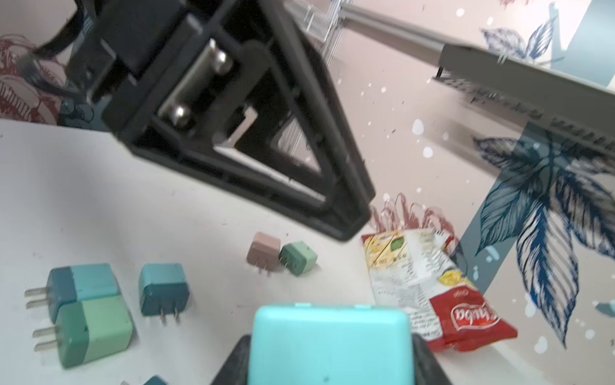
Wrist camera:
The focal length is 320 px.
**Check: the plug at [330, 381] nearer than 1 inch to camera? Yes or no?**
no

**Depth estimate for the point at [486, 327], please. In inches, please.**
17.3 inches.

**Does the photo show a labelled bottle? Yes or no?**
no

